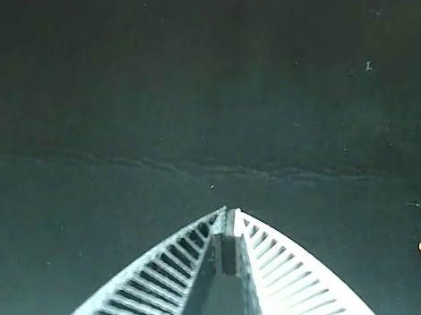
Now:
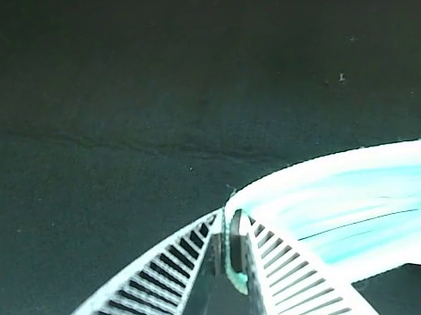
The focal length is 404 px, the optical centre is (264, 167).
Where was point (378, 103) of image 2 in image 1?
[410, 97]
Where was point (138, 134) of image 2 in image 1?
[150, 148]
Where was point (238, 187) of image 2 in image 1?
[263, 204]
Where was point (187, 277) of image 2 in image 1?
on the gripper
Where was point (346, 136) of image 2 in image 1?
[376, 140]
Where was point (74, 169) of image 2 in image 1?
[91, 191]
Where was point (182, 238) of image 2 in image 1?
on the gripper
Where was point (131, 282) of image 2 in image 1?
on the gripper
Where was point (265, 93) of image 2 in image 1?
[283, 91]
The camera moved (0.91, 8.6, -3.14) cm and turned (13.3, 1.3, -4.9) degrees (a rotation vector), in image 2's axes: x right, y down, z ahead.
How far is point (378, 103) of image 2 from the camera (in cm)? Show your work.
Same point in image 1: (410, 97)
Lens distortion: small
Corrected for the turn = (410, 97) rotated by (-13.3, -1.3, 4.9) degrees = (400, 204)
Shift in y = 204 − 103 = 101 px
Pixels from centre = 204 − 167 = 37 px
Depth = (focal length × move down − pixels from centre × move ahead) / shift = (404 × 8.6 − 37 × (-3.14)) / 101 = (3474.4 − (-116.18)) / 101 = 3590.58 / 101 = 35.6 cm
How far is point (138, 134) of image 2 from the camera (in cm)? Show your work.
Same point in image 1: (150, 148)
Lens distortion: small
Corrected for the turn = (150, 148) rotated by (-13.3, -1.3, 4.9) degrees = (136, 232)
Shift in y = 232 − 134 = 98 px
Pixels from centre = 232 − 167 = 65 px
Depth = (focal length × move down − pixels from centre × move ahead) / shift = (404 × 8.6 − 65 × (-3.14)) / 98 = (3474.4 − (-204.1)) / 98 = 3678.5 / 98 = 37.5 cm
